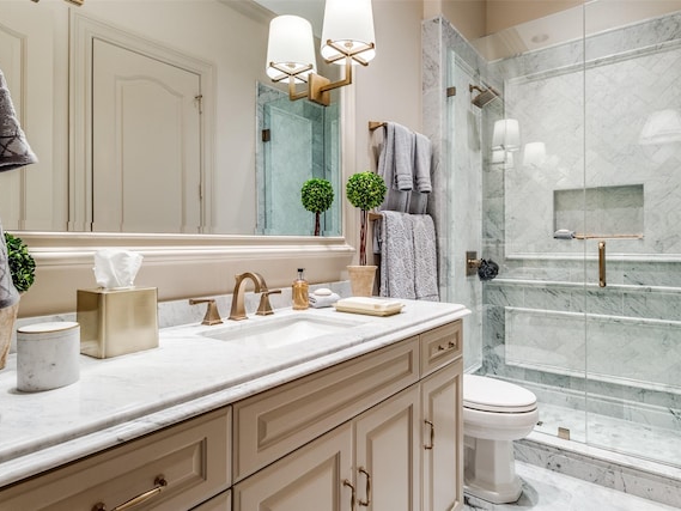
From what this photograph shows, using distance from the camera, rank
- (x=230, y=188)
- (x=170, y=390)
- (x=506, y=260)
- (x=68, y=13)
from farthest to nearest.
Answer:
(x=506, y=260) > (x=230, y=188) > (x=68, y=13) > (x=170, y=390)

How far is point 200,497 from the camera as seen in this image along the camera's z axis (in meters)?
0.68

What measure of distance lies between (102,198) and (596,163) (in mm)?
2664

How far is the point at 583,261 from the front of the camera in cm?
262

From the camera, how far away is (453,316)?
145cm

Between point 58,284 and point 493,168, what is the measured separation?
2.56 metres

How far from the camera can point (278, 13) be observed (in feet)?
5.24

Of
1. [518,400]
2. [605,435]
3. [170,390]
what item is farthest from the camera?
[605,435]

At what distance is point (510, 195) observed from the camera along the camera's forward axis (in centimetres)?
284

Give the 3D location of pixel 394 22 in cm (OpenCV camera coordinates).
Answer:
(28, -119, 220)

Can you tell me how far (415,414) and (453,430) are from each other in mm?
315

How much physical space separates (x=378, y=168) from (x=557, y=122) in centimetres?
139

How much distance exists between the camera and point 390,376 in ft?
3.80

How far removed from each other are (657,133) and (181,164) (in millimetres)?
2619

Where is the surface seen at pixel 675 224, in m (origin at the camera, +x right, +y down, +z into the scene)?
(1.93, -0.18, 2.42)

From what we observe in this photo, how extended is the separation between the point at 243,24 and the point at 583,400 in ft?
8.84

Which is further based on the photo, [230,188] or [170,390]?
[230,188]

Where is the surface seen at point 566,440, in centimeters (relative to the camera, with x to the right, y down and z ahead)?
(116, 95, 218)

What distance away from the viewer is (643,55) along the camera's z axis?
2485 mm

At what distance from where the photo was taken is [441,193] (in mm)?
2403

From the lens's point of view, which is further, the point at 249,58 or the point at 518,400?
the point at 518,400

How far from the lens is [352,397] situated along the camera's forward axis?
102 cm

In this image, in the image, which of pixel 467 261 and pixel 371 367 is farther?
pixel 467 261
